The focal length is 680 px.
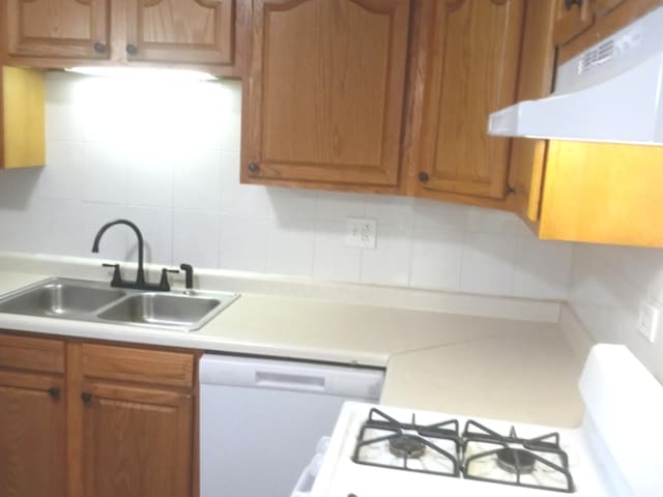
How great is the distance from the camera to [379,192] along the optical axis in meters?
2.20

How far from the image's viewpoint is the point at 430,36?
206 cm

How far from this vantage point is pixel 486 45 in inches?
75.2

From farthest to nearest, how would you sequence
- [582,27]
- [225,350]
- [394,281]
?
[394,281], [225,350], [582,27]

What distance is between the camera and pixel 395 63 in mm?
2090

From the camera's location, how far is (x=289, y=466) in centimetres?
206

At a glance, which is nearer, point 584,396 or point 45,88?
point 584,396

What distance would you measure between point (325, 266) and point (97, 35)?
1.12 m

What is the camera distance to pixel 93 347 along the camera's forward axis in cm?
214

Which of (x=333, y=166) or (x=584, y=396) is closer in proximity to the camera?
(x=584, y=396)

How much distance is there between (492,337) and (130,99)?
1.59m

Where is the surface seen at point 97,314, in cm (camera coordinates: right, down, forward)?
(-78, 22, 227)

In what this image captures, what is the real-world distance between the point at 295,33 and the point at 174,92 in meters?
0.65

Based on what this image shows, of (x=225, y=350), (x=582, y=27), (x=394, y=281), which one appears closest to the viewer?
(x=582, y=27)

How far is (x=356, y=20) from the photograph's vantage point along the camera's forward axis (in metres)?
2.08

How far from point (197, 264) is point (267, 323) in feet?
1.78

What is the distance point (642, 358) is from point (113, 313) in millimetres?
1714

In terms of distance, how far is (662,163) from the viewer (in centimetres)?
140

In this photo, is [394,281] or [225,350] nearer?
[225,350]

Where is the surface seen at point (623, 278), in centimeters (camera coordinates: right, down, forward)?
(75, 8, 173)

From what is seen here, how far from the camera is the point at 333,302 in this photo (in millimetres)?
2533

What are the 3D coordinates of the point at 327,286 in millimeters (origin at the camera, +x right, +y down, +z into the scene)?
(-14, 142, 2543)

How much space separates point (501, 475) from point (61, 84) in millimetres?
2159
